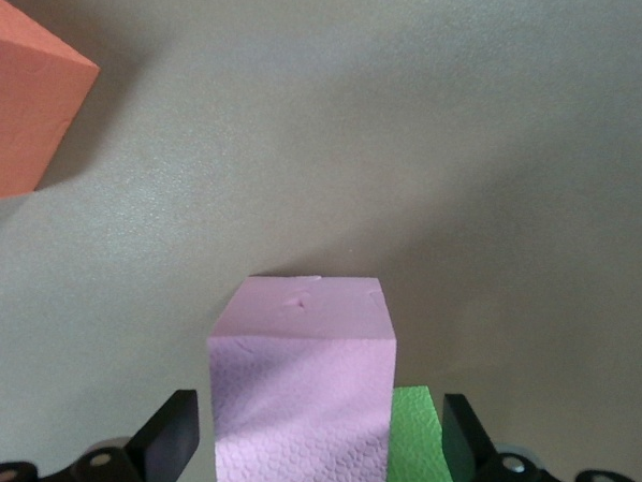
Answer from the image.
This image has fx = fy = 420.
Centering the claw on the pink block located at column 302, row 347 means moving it 0.2 inches to the left and 1.4 inches up.
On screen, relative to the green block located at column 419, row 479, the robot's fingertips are higher.
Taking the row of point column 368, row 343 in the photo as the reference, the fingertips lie below it.
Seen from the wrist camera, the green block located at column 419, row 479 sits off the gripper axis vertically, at 0.8 inches down.
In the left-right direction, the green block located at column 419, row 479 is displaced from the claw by 1.5 inches to the right.
